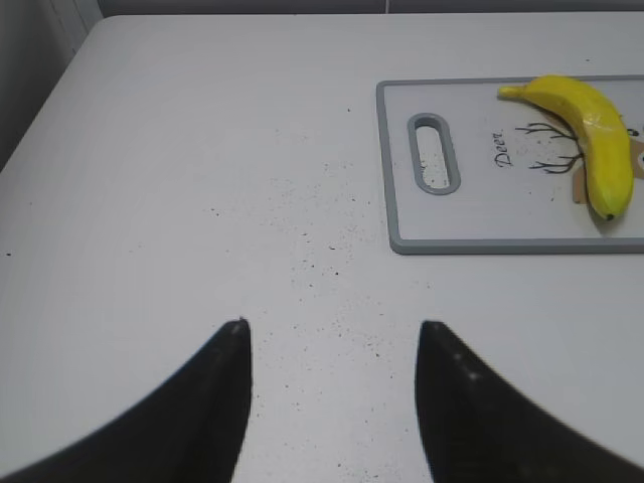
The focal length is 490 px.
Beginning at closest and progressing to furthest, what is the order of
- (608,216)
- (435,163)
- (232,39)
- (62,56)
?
(608,216), (435,163), (232,39), (62,56)

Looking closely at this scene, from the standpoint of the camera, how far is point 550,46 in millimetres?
588

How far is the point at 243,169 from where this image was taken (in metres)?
0.474

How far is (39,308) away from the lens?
15.14 inches

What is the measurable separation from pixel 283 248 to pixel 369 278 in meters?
0.078

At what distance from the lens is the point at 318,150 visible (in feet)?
1.603

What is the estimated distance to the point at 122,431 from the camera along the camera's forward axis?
0.238 ft

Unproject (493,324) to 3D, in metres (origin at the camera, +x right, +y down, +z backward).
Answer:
(0.124, 0.072, -0.366)

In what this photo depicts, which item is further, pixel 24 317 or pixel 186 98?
pixel 186 98

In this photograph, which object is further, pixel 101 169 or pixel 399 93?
pixel 399 93

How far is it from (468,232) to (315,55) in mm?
305

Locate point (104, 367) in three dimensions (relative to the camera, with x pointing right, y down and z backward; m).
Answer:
(-0.157, 0.100, -0.353)

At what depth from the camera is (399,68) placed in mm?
569

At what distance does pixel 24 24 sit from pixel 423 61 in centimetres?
47.4

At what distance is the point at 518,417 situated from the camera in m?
0.078

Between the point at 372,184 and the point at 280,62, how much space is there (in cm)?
22.1

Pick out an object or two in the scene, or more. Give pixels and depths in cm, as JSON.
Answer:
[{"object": "board", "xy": [473, 245], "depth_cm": 40.4}]

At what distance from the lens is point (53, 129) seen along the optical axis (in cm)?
51.9
